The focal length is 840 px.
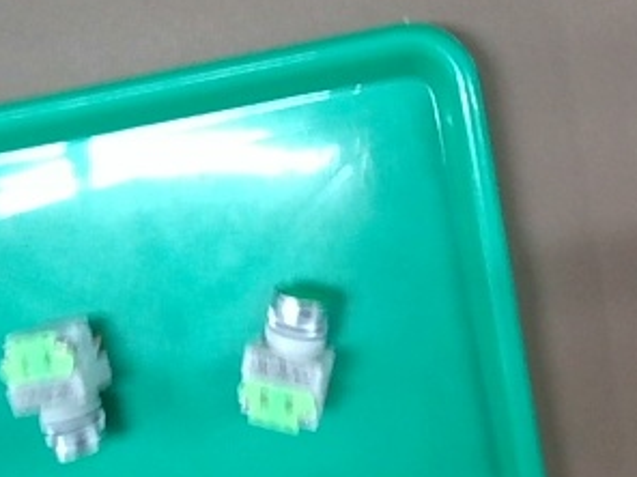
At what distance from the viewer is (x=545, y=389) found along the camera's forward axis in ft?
1.284

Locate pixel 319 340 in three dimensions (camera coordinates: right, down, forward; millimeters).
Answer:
(1, 47, 384)

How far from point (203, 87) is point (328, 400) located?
0.523 ft

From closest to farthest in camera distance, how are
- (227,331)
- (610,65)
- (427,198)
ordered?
1. (610,65)
2. (427,198)
3. (227,331)

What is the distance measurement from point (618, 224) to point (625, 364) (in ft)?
0.224

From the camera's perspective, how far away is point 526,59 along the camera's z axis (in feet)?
1.207

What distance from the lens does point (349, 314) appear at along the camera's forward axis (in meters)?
0.405

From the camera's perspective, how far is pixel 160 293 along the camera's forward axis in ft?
1.385

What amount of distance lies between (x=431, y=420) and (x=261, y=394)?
0.085 metres

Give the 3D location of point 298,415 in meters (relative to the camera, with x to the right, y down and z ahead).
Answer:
(-0.009, 0.082, 0.386)

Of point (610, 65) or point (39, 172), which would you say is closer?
point (610, 65)

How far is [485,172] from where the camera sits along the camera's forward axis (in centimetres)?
35.6

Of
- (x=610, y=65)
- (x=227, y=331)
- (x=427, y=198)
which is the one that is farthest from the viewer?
(x=227, y=331)

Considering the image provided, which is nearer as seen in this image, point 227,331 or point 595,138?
point 595,138

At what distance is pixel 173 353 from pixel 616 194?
0.749 ft

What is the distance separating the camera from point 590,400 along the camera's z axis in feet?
1.271

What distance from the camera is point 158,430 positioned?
1.429 ft

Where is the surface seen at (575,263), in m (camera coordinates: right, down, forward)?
(0.120, 0.011, 0.378)

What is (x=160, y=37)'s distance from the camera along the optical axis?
0.400m

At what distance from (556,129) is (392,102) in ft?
0.247

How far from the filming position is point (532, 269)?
15.08 inches

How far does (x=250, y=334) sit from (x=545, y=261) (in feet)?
0.484

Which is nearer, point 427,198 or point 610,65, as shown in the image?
point 610,65
